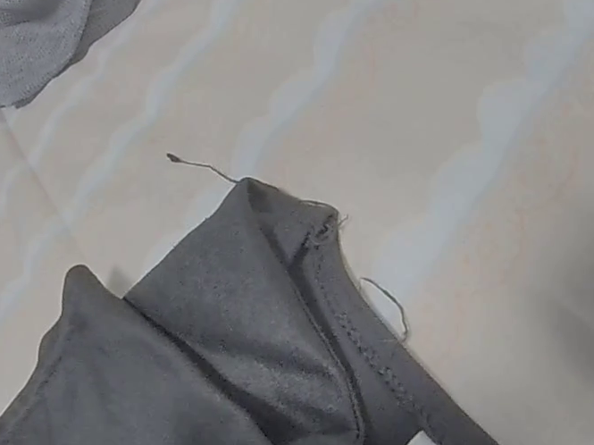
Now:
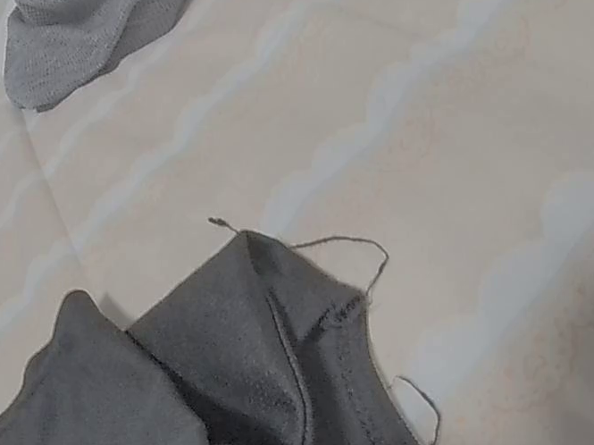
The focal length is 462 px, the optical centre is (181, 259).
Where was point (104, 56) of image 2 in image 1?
[72, 46]
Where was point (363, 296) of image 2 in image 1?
[337, 213]
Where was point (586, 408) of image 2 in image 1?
[541, 282]
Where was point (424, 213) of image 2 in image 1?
[373, 135]
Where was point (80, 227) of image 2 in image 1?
[68, 203]
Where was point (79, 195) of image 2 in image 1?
[64, 175]
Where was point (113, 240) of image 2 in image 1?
[100, 209]
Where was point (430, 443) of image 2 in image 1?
[404, 334]
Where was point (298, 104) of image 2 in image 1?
[253, 60]
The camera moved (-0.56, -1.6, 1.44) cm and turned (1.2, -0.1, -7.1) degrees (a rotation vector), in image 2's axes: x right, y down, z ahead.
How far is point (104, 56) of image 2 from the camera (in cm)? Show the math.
Same point in image 1: (72, 46)
Lens distortion: too large to triangulate
Depth by eye ≈ 28.8 cm
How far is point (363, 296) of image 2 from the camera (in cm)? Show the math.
Same point in image 1: (337, 213)
Lens distortion: too large to triangulate
Depth by eye ≈ 13.2 cm
